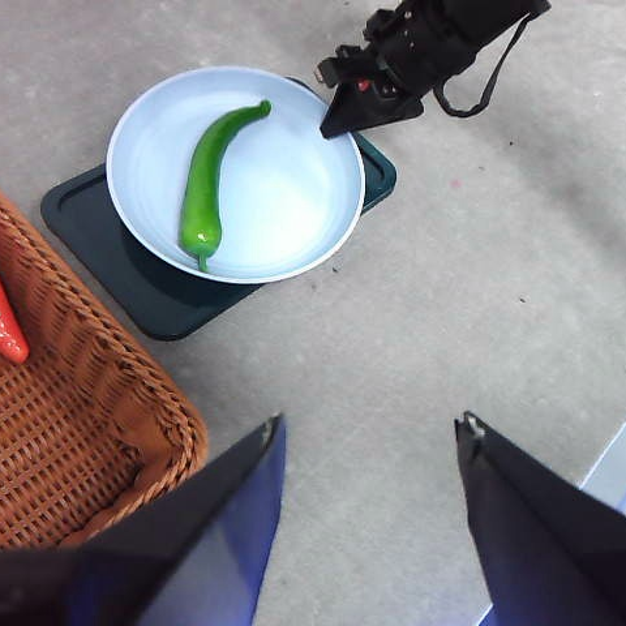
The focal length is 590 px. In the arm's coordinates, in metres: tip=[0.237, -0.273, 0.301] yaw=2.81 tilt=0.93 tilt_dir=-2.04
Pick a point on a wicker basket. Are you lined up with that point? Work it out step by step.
Wicker basket: pixel (67, 440)
Going straight down, the gripper lands at: (293, 594)
Gap right in the picture ≈ -0.151 m
Gap up in the picture ≈ 0.085 m
Picture right, in the arm's axes = (cos(yaw), sin(yaw)) = (cos(2.81), sin(2.81)) = (-0.946, 0.326)
Picture up, in the arm's axes = (-sin(yaw), cos(yaw)) = (-0.326, -0.946)
Move = gap right · picture right + gap up · picture up = -0.151 · (-0.946, 0.326) + 0.085 · (-0.326, -0.946) = (0.115, -0.130) m
New position = tip + move = (0.237, -0.273) + (0.115, -0.130) = (0.352, -0.403) m
Length of the move = √(0.115² + (-0.130)²) = 0.174 m
Lined up (within 0.02 m)? 0.174 ≥ 0.02, so no
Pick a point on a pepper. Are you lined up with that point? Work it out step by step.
Pepper: pixel (200, 234)
Going straight down, the gripper lands at: (293, 594)
Gap right in the picture ≈ -0.090 m
Gap up in the picture ≈ 0.239 m
Picture right, in the arm's axes = (cos(yaw), sin(yaw)) = (cos(2.81), sin(2.81)) = (-0.946, 0.326)
Picture up, in the arm's axes = (-sin(yaw), cos(yaw)) = (-0.326, -0.946)
Move = gap right · picture right + gap up · picture up = -0.090 · (-0.946, 0.326) + 0.239 · (-0.326, -0.946) = (0.007, -0.255) m
New position = tip + move = (0.237, -0.273) + (0.007, -0.255) = (0.244, -0.528) m
Length of the move = √(0.007² + (-0.255)²) = 0.255 m
Lined up (within 0.02 m)? 0.255 ≥ 0.02, so no
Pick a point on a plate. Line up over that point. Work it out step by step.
Plate: pixel (292, 183)
Going straight down, the gripper lands at: (293, 594)
Gap right in the picture ≈ -0.025 m
Gap up in the picture ≈ 0.327 m
Picture right, in the arm's axes = (cos(yaw), sin(yaw)) = (cos(2.81), sin(2.81)) = (-0.946, 0.326)
Picture up, in the arm's axes = (-sin(yaw), cos(yaw)) = (-0.326, -0.946)
Move = gap right · picture right + gap up · picture up = -0.025 · (-0.946, 0.326) + 0.327 · (-0.326, -0.946) = (-0.083, -0.317) m
New position = tip + move = (0.237, -0.273) + (-0.083, -0.317) = (0.154, -0.590) m
Length of the move = √((-0.083)² + (-0.317)²) = 0.328 m
Already lined up (within 0.02 m)? 0.328 ≥ 0.02, so no
